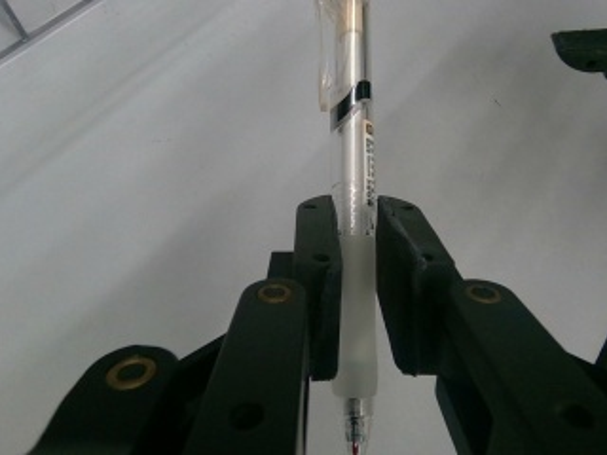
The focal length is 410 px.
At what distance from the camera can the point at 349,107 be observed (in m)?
0.097

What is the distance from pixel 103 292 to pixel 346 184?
0.107 m

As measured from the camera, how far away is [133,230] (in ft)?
0.536

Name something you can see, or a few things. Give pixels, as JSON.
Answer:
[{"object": "clear pen", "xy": [353, 162]}]

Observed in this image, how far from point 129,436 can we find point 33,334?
123mm

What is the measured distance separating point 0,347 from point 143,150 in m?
0.086

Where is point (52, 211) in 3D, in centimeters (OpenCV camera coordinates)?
(-9.4, -0.6, 15.9)

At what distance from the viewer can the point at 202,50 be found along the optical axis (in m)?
0.186

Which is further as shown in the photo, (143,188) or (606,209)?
(606,209)

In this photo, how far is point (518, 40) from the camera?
9.27 inches

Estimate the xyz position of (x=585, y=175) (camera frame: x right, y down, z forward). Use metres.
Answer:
(0.161, -0.030, 0.225)

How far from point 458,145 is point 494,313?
6.25 inches

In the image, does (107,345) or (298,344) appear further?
(107,345)

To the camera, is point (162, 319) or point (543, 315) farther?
point (543, 315)

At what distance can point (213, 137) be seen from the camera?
17.9 centimetres

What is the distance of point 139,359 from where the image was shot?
63 mm

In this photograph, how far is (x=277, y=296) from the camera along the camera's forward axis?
0.074 metres

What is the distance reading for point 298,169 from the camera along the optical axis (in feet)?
0.605
